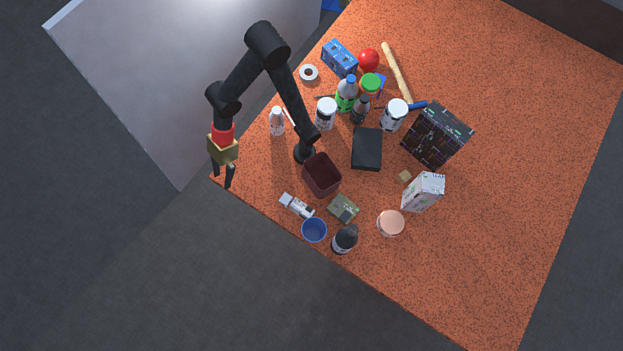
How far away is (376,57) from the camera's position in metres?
1.35

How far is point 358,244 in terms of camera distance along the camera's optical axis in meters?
1.19

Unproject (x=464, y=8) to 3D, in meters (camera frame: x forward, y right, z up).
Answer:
(1.544, 0.614, 0.669)

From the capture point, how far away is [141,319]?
1.74 metres

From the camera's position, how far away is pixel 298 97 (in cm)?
84.7

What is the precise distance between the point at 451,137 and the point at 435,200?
183 mm

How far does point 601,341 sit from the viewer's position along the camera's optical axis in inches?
72.94

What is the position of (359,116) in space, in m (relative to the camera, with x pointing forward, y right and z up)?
(1.263, 0.158, 0.192)

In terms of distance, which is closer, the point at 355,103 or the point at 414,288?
the point at 414,288

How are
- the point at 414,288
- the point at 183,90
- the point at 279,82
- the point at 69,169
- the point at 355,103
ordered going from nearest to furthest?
the point at 279,82, the point at 414,288, the point at 355,103, the point at 183,90, the point at 69,169

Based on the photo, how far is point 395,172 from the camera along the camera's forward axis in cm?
128.0

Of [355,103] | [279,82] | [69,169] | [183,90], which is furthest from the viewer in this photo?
[69,169]

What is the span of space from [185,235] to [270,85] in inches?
37.22

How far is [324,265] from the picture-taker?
6.164ft

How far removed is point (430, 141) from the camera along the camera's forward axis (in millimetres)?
1177

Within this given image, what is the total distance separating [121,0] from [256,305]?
134.8cm

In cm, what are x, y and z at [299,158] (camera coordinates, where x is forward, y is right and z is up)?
(123.4, -3.9, 5.4)

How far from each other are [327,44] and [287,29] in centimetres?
72.4

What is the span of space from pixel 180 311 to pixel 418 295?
1.13 m

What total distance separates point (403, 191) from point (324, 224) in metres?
0.30

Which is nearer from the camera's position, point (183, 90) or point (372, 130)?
point (372, 130)

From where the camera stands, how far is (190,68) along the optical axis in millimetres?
1411

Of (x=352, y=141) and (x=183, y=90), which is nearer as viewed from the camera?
(x=352, y=141)
